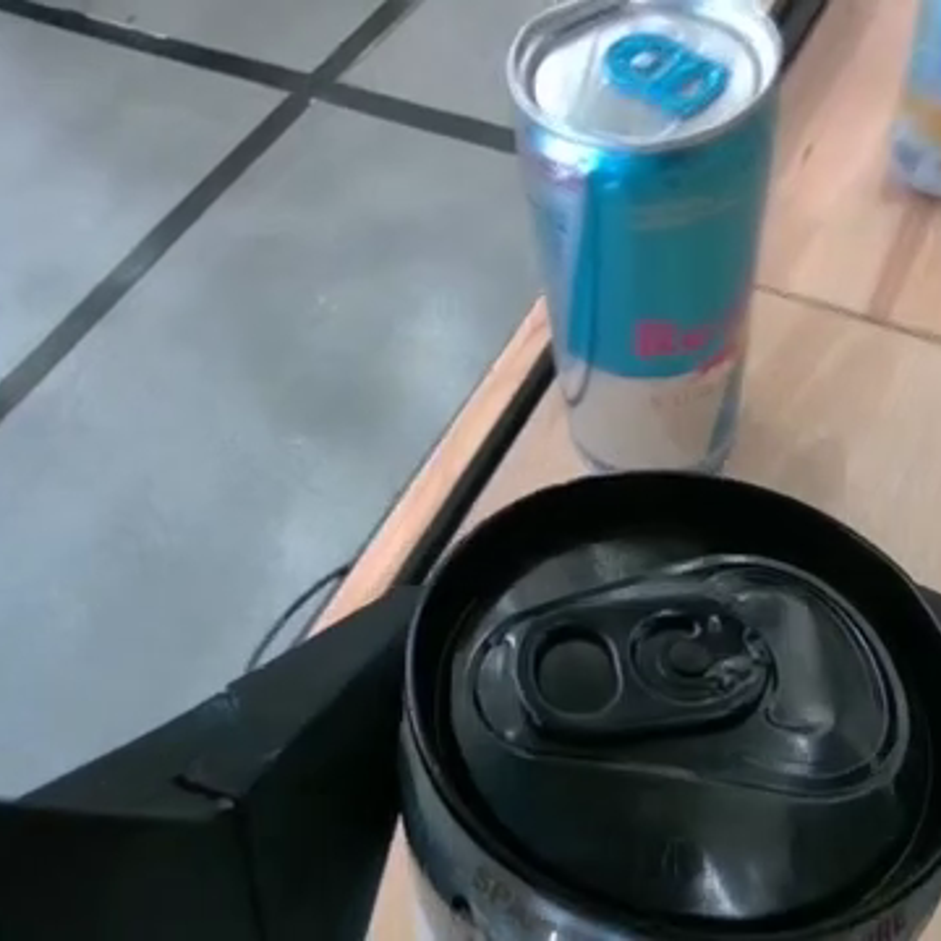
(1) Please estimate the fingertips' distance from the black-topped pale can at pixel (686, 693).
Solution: Measured at the fingertips, my distance to the black-topped pale can at pixel (686, 693) is 27 mm.
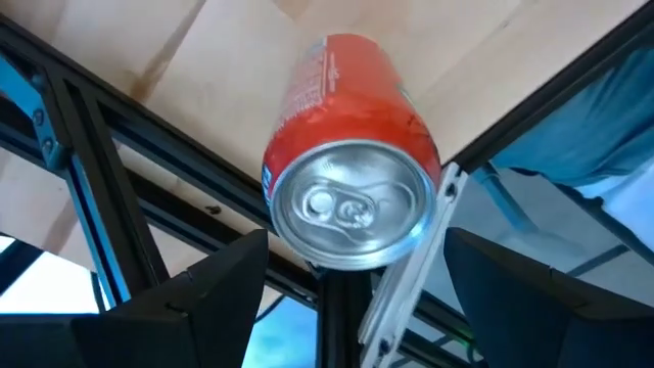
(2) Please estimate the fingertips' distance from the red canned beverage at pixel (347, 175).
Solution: Measured at the fingertips, my distance to the red canned beverage at pixel (347, 175) is 24 mm.
